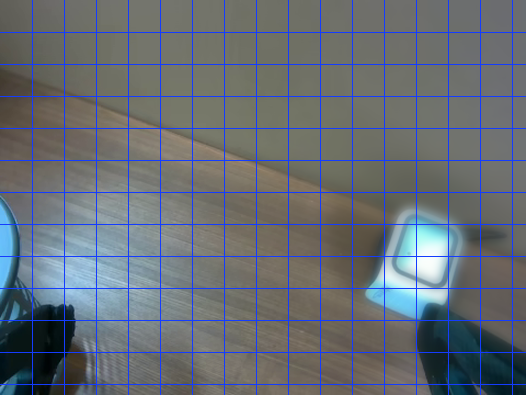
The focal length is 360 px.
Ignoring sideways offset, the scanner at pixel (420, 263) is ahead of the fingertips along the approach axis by 302 mm.
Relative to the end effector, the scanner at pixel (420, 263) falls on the right.
